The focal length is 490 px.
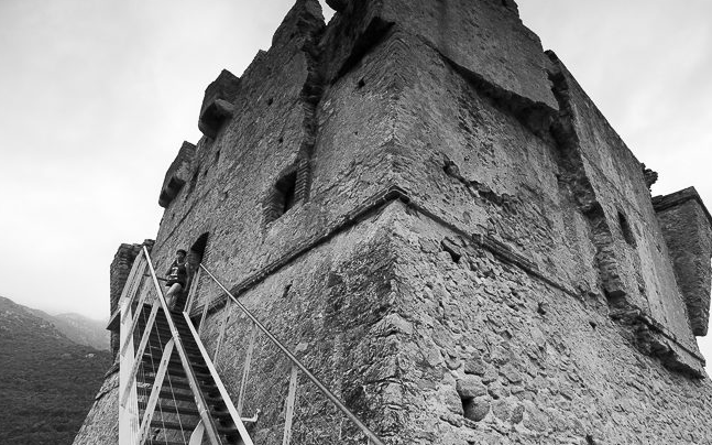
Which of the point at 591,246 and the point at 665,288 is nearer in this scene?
the point at 591,246

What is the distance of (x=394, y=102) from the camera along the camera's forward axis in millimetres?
5499

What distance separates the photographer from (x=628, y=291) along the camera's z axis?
6.99 metres

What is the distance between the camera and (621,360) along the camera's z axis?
6201 mm

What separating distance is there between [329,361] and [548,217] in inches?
160

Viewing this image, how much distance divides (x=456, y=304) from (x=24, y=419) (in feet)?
75.0

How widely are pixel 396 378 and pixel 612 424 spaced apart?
3204 mm

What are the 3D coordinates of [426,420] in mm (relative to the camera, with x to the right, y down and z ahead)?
(509, 1407, 3486)

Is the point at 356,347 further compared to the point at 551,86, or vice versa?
the point at 551,86

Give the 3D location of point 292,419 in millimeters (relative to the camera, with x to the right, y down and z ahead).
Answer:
(-502, 1571, 3987)

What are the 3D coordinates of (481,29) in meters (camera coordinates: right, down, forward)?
(1.94, -2.97, 7.44)

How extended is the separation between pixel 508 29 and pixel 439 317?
5825 mm

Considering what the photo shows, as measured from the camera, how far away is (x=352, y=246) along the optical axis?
4856mm

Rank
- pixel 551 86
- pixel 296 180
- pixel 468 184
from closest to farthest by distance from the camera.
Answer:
1. pixel 468 184
2. pixel 296 180
3. pixel 551 86

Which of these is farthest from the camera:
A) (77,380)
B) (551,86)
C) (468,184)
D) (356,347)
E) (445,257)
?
(77,380)

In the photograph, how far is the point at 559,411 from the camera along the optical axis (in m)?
4.64

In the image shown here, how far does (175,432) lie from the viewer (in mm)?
5644

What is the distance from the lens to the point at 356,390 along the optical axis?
3702 mm

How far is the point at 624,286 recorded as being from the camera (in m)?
6.97

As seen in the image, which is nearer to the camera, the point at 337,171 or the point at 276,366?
the point at 276,366

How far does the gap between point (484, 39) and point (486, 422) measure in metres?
5.68

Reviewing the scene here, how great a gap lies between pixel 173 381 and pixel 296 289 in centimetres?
210

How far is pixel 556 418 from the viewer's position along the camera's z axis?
4533 mm
